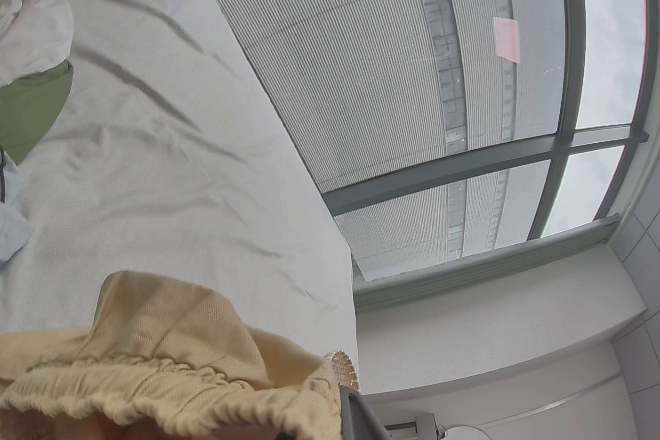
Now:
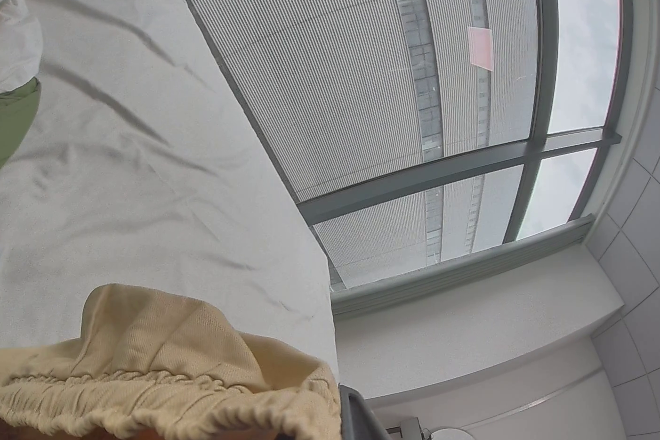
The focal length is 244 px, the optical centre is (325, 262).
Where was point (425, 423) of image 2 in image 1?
[440, 420]
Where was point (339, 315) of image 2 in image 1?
[361, 307]
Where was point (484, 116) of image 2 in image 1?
[510, 109]
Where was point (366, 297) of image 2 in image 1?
[386, 290]
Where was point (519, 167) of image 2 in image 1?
[546, 163]
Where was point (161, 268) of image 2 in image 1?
[193, 251]
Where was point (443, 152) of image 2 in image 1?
[467, 145]
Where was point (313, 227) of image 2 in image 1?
[336, 218]
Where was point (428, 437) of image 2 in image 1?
[442, 434]
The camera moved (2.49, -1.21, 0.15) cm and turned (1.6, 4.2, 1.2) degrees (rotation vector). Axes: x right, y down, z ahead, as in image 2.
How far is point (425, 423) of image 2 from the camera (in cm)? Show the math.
Match in image 1: (440, 420)
Lens distortion: too large to triangulate
Depth ≈ 205.7 cm
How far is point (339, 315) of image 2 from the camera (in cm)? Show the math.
Match in image 1: (361, 307)
Lens distortion: small
Corrected for the turn = (361, 307) rotated by (-1.6, -4.2, -1.2) degrees = (344, 313)
Shift in x = 344 - 339 = 5 px, too small to triangulate
Depth ≈ 211.5 cm
